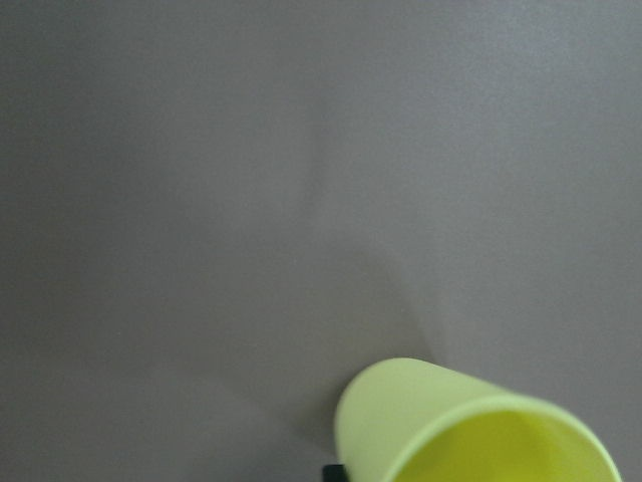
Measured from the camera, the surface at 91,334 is 18.1 cm away.
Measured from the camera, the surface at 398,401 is 16.3 cm away.
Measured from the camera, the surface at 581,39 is 21.7 cm away.
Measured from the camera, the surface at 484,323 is 20.9 cm away.
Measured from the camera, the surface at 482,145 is 20.9 cm away.
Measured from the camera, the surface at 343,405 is 19.1 cm away.
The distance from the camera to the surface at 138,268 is 18.4 cm.
